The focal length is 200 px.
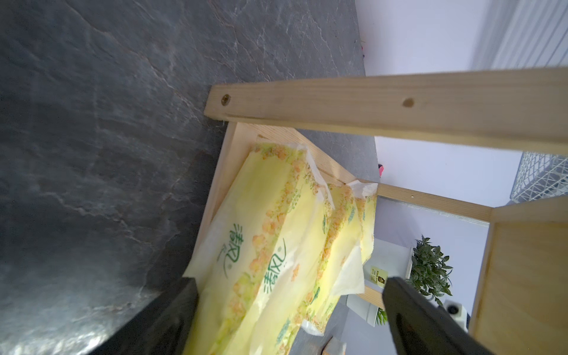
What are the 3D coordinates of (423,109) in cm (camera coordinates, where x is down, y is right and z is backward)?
(-2.0, 4.6, -6.6)

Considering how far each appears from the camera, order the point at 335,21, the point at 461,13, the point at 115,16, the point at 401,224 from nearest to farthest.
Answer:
the point at 115,16 → the point at 335,21 → the point at 461,13 → the point at 401,224

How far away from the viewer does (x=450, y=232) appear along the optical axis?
0.73 meters

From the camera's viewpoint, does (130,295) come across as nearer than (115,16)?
No

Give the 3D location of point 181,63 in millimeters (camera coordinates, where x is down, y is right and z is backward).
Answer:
(-59, -60, -113)

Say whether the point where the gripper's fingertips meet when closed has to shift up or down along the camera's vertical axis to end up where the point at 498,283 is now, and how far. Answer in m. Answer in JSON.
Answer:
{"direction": "down", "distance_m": 0.060}

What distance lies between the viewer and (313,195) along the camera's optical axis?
0.13m

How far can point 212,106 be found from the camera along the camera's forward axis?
0.415ft

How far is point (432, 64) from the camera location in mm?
346

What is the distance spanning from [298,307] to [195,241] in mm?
87

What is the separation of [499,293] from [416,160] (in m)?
0.46

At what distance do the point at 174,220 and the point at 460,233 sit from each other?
3.036 ft

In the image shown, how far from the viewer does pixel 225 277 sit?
0.317 feet

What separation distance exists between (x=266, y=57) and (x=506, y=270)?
311 millimetres

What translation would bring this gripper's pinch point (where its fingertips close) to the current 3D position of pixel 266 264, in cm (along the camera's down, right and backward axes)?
(-0.8, -1.0, -0.5)

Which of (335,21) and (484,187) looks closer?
(335,21)

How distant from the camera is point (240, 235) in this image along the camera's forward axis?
0.344ft

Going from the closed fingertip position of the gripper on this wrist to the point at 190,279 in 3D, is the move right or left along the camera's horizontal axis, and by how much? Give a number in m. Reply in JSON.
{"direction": "left", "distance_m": 0.044}

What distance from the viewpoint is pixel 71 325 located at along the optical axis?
95mm

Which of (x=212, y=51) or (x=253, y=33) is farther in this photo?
(x=253, y=33)

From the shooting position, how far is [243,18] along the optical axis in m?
0.14

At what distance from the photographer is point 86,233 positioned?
0.09 m

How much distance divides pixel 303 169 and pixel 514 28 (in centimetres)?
38.5

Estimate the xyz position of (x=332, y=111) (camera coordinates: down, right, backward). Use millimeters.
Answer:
(-25, 19, -83)

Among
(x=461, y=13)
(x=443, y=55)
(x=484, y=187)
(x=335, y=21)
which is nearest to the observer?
(x=335, y=21)

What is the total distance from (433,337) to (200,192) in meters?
0.14

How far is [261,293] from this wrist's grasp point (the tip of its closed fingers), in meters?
0.01
